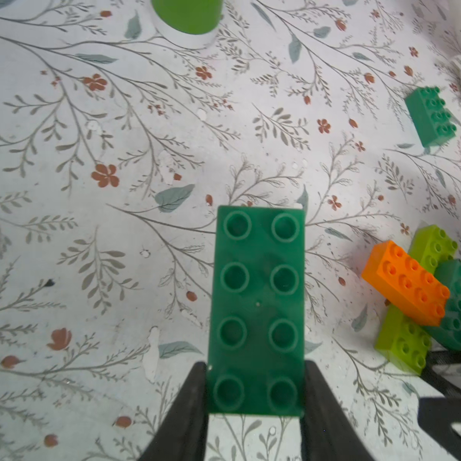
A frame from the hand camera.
What would you say the width of the orange lego brick at 394,272 is (cm)? Leave out the unit.
Answer: 3.6
